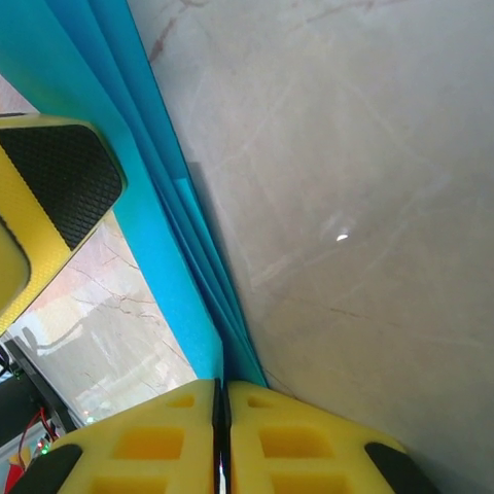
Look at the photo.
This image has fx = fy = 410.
Relative to the gripper's current aim, how far over and up or down is the paper @ (162,206)? No need to be exact. -> left by 12 millimeters / up by 45 millimeters
how far do the fingers have to go forward to get to the paper @ (162,206)
No need to be exact. -> 7 millimeters
